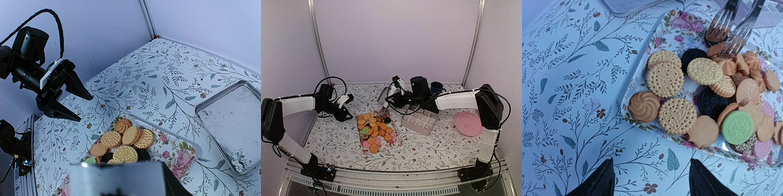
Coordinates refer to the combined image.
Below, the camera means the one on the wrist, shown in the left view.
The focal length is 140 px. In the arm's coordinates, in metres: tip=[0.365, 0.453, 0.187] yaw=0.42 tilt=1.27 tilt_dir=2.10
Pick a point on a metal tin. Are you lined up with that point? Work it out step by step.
Metal tin: at (235, 122)
Going straight down, the gripper lands at: (164, 192)
Error right in the picture ≈ 0.177 m
Error up in the picture ≈ 0.102 m
Picture right, in the arm's axes = (cos(yaw), sin(yaw)) = (cos(0.42), sin(0.42)) = (0.913, 0.408)
Picture up, in the arm's axes = (-sin(yaw), cos(yaw)) = (-0.408, 0.913)
Move = error right * picture right + error up * picture up = 0.177 * (0.913, 0.408) + 0.102 * (-0.408, 0.913) = (0.120, 0.165) m
New position = tip + move = (0.365, 0.453) + (0.120, 0.165) = (0.485, 0.618) m
Length of the move = sqrt(0.120^2 + 0.165^2) = 0.204 m
Lined up (within 0.02 m)? 0.204 >= 0.02, so no
